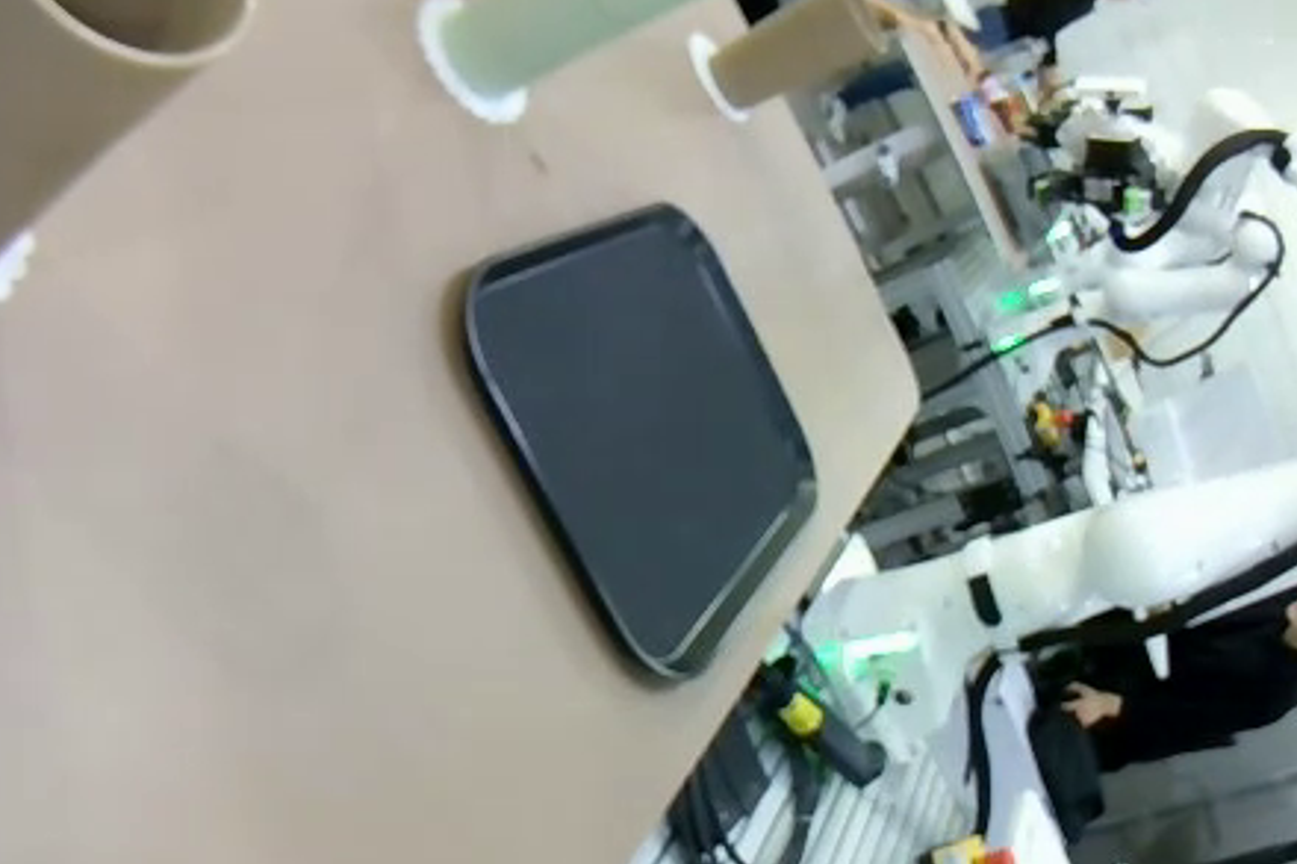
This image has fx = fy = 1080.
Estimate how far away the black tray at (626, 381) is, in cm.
68.5
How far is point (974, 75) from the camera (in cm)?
257.5
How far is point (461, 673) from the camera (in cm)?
47.3
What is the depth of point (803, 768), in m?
1.008
